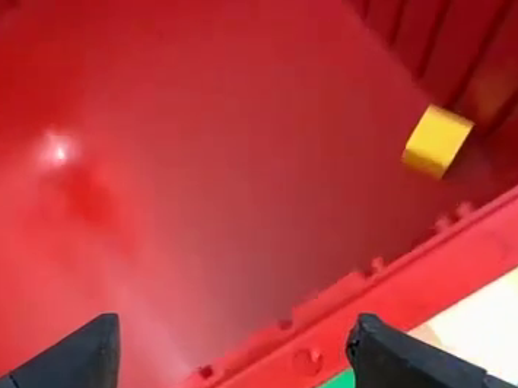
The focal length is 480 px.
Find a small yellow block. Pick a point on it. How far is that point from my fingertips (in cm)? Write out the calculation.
Where the fingertips would meet: pixel (246, 337), depth ≈ 10.9 cm
Small yellow block: pixel (437, 139), depth ≈ 30.8 cm
Forward = object depth − fingertip depth = 30.8 − 10.9 = 19.9 cm
Right of the fingertips ≈ 14.4 cm
Down from the fingertips ≈ -9.5 cm
Total distance = √(forward² + right² + down²) = √(19.9² + 14.4² + (-9.5)²) = 26.3 cm
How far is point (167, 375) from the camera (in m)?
0.360
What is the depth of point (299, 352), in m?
0.149
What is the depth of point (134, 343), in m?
0.371
